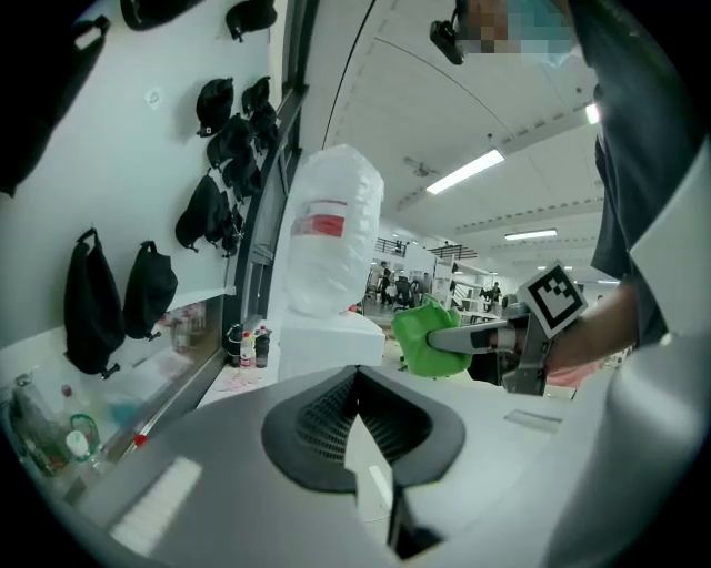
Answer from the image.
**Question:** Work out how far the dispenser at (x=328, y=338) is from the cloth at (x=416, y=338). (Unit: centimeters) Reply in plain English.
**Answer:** The direct distance between the dispenser at (x=328, y=338) and the cloth at (x=416, y=338) works out to 23.7 cm.

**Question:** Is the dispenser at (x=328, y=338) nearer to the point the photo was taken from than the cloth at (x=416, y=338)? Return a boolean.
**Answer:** false

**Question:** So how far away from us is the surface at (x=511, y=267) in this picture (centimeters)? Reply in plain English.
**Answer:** Looking through the camera, the surface at (x=511, y=267) is about 409.1 cm away.

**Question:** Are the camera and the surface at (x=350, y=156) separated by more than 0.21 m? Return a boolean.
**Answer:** true

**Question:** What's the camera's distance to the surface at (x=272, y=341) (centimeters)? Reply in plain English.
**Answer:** The depth of the surface at (x=272, y=341) is 125.3 cm.

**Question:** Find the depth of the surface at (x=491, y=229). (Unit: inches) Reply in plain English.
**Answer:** Looking through the camera, the surface at (x=491, y=229) is about 125.6 in away.

